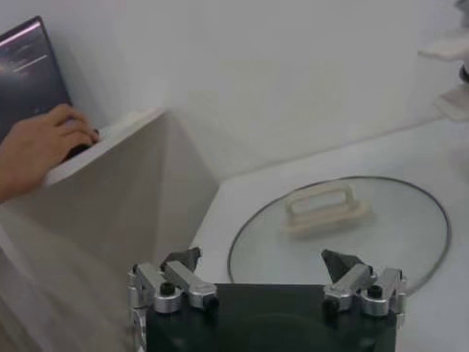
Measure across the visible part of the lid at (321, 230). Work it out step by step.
Physical span ≈ 27.5 cm
Opposite edges: (243, 226), (449, 237)
Span in pixels = √((449 − 243)² + (237 − 226)²) = 206 px
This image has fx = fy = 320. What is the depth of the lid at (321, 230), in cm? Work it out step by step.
Distance from the camera = focal length × physical span ÷ span in pixels = 320 × 27.5 ÷ 206 = 42.7 cm
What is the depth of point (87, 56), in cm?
66.0
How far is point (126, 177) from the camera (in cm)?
76.9
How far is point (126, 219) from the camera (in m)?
0.82
